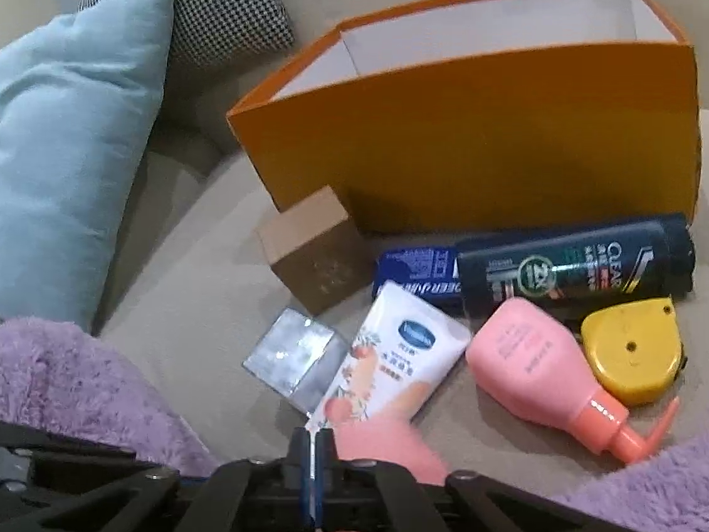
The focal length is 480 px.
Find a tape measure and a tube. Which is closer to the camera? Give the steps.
Tape measure: at (633, 347), depth ≈ 16.5 cm
Tube: at (403, 350), depth ≈ 21.3 cm
Compare the depths: 16.5 < 21.3
Closer: tape measure
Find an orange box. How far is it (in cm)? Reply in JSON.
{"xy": [528, 104], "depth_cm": 18.6}
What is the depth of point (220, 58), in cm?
46.9
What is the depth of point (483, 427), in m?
0.201
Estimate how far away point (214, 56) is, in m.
0.467
